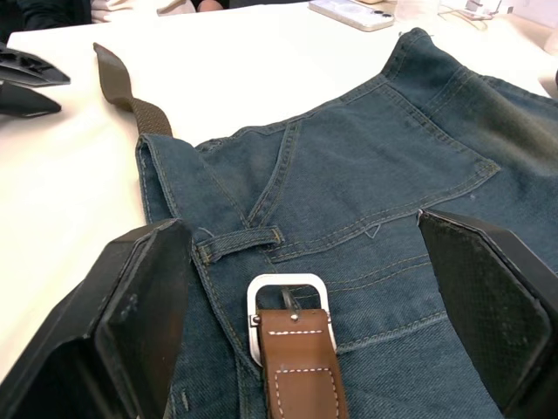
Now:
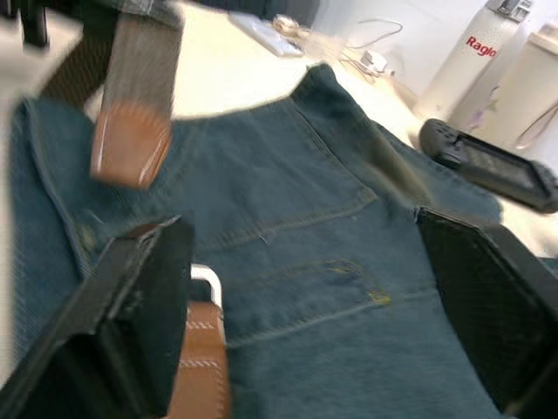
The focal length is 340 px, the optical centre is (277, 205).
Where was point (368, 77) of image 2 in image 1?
[477, 23]
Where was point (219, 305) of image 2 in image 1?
[326, 308]
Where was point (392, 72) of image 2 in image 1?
[510, 9]
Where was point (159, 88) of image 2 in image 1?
moved
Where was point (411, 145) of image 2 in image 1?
[546, 93]
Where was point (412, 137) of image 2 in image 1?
[547, 82]
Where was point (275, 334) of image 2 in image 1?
[390, 336]
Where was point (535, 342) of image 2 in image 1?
on the gripper
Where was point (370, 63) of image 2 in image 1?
[479, 5]
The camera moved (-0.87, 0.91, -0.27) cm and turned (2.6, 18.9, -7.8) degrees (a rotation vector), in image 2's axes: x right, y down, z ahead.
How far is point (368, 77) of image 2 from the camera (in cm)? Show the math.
In image 1: (477, 23)
Lens distortion: small
With the camera's turn undone = (477, 23) rotated by (-2.6, -18.9, 7.8) degrees = (362, 81)
Parallax in x = 362 - 368 = -6 px, too small to triangulate
Depth: about 68.0 cm
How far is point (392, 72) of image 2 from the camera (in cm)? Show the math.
In image 1: (510, 9)
Lens distortion: small
With the camera's turn undone = (510, 9) rotated by (-2.6, -18.9, 7.8) degrees = (387, 77)
Parallax in x = 387 - 392 = -5 px, too small to triangulate
Depth: about 72.3 cm
